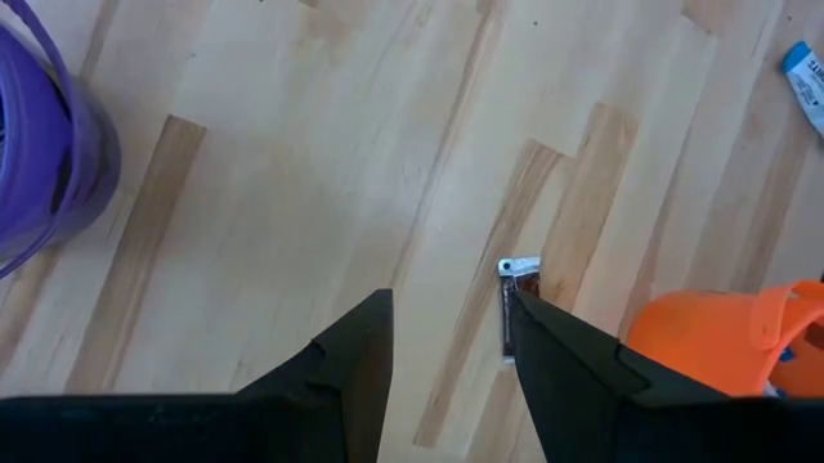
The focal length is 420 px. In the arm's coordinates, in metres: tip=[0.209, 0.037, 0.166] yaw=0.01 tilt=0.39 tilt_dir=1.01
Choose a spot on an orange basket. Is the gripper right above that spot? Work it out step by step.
Orange basket: at (716, 335)
Spot straight below the gripper: (376, 257)
Error right in the image ≈ 0.203 m
Error up in the image ≈ -0.047 m
Image right, in the arm's axes = (cos(yaw), sin(yaw)) = (cos(0.01), sin(0.01)) = (1.000, 0.010)
Image up, in the arm's axes = (-sin(yaw), cos(yaw)) = (-0.010, 1.000)
Move = error right × image right + error up × image up = 0.203 × (1.000, 0.010) + (-0.047) × (-0.010, 1.000) = (0.203, -0.045) m
New position = tip + move = (0.209, 0.037) + (0.203, -0.045) = (0.412, -0.008) m
Length of the move = √(0.203² + (-0.045)²) = 0.208 m
Lined up (within 0.02 m)? 0.208 ≥ 0.02, so no
